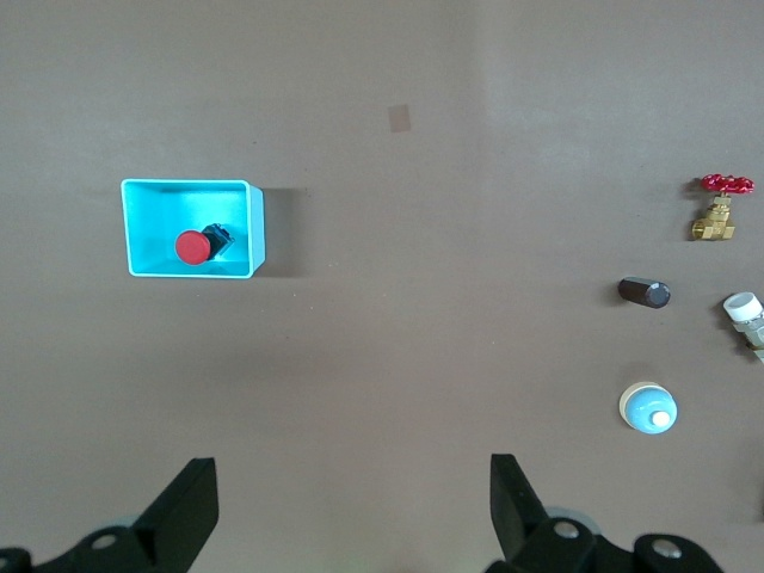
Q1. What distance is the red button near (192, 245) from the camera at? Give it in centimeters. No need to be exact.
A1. Somewhere near 50 cm.

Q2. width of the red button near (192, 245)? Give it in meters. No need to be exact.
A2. Around 0.04 m, I'd say.

